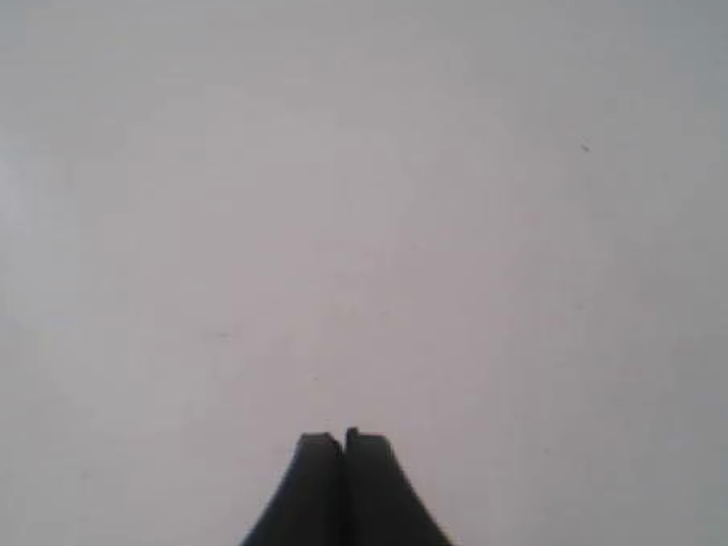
Which one is closer up, the spot at pixel (354,485) or the spot at pixel (114,423)?
Answer:
spot at pixel (354,485)
Which one is closer up, the spot at pixel (380,36) or the spot at pixel (320,480)?
Answer:
spot at pixel (320,480)
Which one is closer up, the spot at pixel (103,381) or the spot at pixel (240,87)?
Answer:
spot at pixel (103,381)
depth of the spot at pixel (675,267)
(in mm) No need to be exact. Leave out the unit.
Answer:
332
